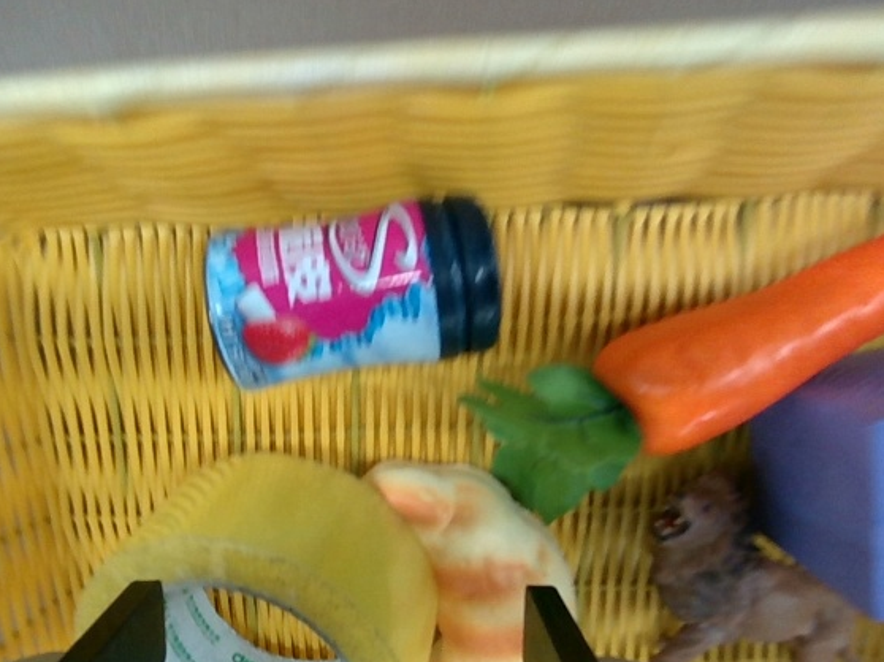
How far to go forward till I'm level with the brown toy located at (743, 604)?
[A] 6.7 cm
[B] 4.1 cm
[B] 4.1 cm
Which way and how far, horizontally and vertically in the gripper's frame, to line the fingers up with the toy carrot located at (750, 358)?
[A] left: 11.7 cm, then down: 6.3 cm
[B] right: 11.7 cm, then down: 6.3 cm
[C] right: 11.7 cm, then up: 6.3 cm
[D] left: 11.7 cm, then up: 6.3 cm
[C] right: 11.7 cm, then up: 6.3 cm
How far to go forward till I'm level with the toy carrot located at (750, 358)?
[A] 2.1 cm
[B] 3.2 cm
[A] 2.1 cm
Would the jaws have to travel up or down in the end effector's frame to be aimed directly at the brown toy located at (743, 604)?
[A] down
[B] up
[A] down
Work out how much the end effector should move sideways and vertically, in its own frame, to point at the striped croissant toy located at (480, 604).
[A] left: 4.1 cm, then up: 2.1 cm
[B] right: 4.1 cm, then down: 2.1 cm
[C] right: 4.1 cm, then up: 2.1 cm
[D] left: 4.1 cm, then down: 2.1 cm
[B] right: 4.1 cm, then down: 2.1 cm
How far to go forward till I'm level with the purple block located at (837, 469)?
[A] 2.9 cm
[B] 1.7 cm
[B] 1.7 cm
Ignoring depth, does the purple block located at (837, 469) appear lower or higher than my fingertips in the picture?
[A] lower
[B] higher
[B] higher
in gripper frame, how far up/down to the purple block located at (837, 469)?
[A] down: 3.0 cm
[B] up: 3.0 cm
[B] up: 3.0 cm
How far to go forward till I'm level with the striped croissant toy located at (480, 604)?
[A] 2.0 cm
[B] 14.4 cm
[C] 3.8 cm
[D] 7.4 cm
[C] 3.8 cm
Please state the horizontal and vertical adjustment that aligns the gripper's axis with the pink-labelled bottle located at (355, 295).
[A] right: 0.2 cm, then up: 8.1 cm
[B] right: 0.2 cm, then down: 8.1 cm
[A] right: 0.2 cm, then up: 8.1 cm
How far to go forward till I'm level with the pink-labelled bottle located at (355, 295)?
1.0 cm
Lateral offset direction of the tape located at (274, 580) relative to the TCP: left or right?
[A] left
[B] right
[A] left
